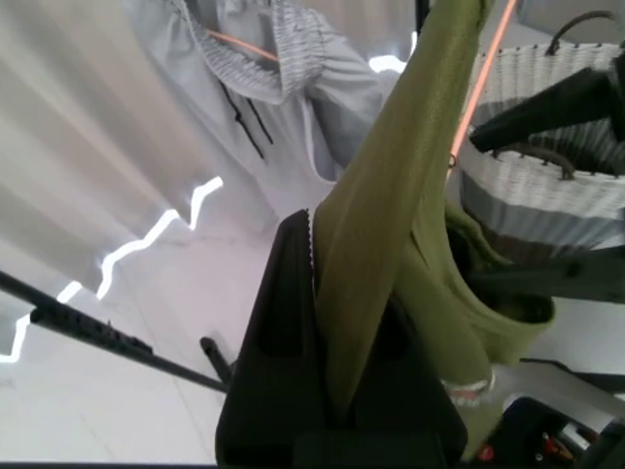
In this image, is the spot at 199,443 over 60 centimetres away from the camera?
yes
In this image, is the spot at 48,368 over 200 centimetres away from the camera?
no
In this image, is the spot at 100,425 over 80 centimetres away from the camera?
yes
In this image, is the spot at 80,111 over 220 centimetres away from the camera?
no
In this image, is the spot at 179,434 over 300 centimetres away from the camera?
no
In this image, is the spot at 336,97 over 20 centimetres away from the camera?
yes
